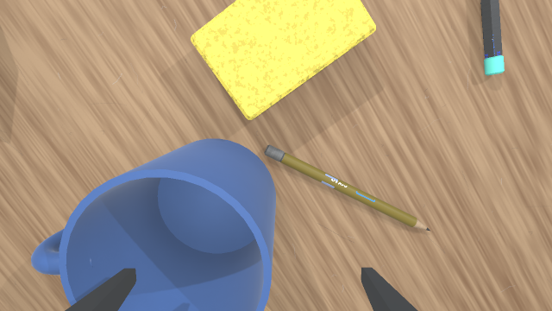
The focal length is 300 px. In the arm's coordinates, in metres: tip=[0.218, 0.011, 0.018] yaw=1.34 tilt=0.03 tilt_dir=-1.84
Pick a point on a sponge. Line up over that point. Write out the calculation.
Sponge: pixel (278, 45)
Where the gripper would land: (261, 207)
Error right in the picture ≈ 0.011 m
Error up in the picture ≈ 0.101 m
Picture right, in the arm's axes = (cos(yaw), sin(yaw)) = (cos(1.34), sin(1.34)) = (0.229, 0.973)
Picture up, in the arm's axes = (-sin(yaw), cos(yaw)) = (-0.973, 0.229)
Move = error right × picture right + error up × picture up = 0.011 × (0.229, 0.973) + 0.101 × (-0.973, 0.229) = (-0.096, 0.034) m
Target = tip + move = (0.218, 0.011) + (-0.096, 0.034) = (0.122, 0.045) m
Length of the move = √((-0.096)² + 0.034²) = 0.102 m
Lined up already (within 0.02 m)? 0.102 ≥ 0.02, so no
